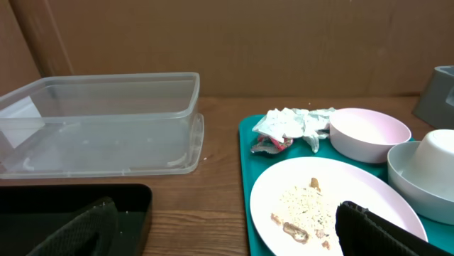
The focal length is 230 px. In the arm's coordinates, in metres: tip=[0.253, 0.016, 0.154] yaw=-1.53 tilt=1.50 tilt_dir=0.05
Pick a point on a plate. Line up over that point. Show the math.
Plate: at (320, 203)
Spot straight below the gripper: below the picture
Error right in the picture ≈ 0.116 m
Error up in the picture ≈ 0.141 m
Picture right, in the arm's axes = (cos(yaw), sin(yaw)) = (cos(-1.53), sin(-1.53)) = (0.041, -0.999)
Picture up, in the arm's axes = (-sin(yaw), cos(yaw)) = (0.999, 0.041)
Move = error right · picture right + error up · picture up = 0.116 · (0.041, -0.999) + 0.141 · (0.999, 0.041) = (0.146, -0.110) m
New position = tip + move = (0.253, 0.016) + (0.146, -0.110) = (0.399, -0.094) m
Distance to move = √(0.146² + (-0.110)²) = 0.183 m
Lined up to begin with (within 0.02 m)? 0.183 ≥ 0.02, so no
